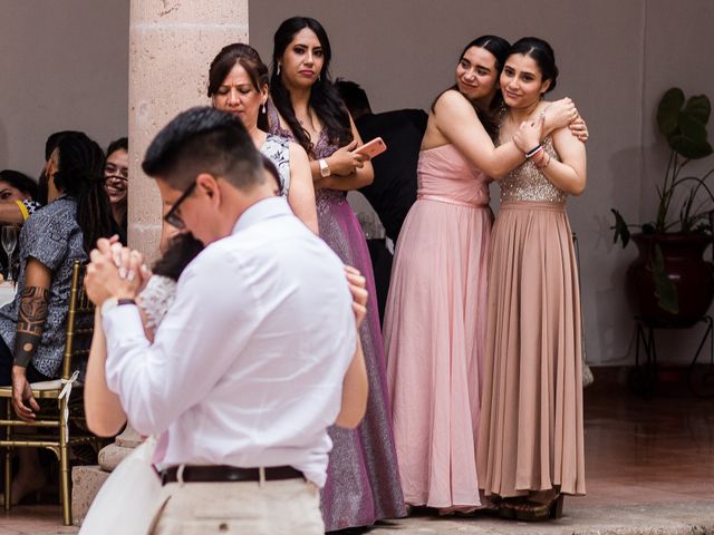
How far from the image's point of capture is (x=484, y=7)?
44.8 feet

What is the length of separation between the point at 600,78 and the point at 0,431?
645cm

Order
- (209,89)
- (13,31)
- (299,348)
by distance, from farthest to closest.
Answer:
(13,31)
(209,89)
(299,348)

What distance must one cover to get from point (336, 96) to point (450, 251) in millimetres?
723

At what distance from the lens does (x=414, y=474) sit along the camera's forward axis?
7581mm

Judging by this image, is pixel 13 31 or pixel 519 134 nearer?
pixel 519 134

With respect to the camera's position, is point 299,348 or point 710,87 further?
point 710,87

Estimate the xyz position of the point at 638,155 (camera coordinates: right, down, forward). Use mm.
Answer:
(1800, -717, 14401)

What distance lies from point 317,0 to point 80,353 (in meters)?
5.13

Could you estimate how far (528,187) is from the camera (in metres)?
7.52

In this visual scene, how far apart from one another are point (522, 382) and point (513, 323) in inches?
8.1

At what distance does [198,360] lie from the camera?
126 inches

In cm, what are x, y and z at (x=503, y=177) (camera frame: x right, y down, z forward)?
(49, -30, 758)

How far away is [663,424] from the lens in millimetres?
12245

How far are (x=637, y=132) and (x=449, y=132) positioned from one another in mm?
6979

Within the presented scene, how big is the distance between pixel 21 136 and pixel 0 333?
12.2 ft

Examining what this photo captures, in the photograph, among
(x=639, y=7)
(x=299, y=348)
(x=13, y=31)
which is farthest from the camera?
(x=639, y=7)

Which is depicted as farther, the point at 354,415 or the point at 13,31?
the point at 13,31

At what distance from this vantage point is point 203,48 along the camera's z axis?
710cm

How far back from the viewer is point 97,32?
1208 cm

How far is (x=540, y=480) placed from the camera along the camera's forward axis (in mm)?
7421

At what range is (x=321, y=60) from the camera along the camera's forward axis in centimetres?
720

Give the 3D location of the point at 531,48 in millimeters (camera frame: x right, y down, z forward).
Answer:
(571, -717, 7373)
